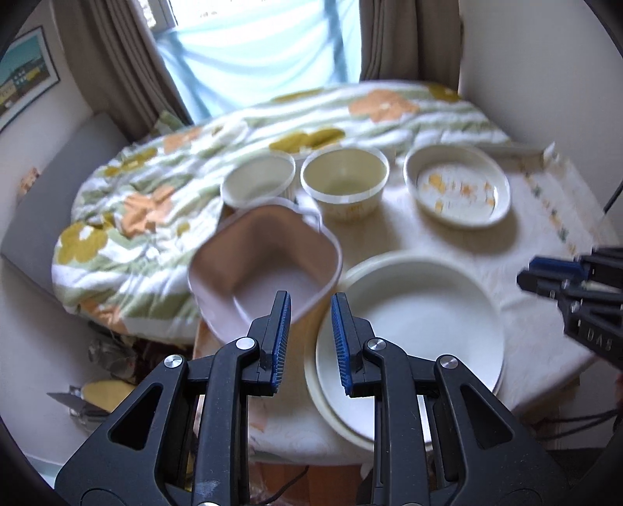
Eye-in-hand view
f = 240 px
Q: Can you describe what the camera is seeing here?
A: A table with a light cloth holds several bowls and plates, with the black fingers of a gripper in front of them. Behind the table is a bed with a floral cover, next to a window with brown curtains and a light blue covering.
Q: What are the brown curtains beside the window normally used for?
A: They are used to block light and give privacy.
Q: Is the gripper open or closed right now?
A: It is open.
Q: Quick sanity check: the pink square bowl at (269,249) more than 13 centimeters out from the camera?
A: Yes.
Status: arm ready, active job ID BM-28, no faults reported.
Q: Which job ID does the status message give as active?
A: The active job ID is BM-28.
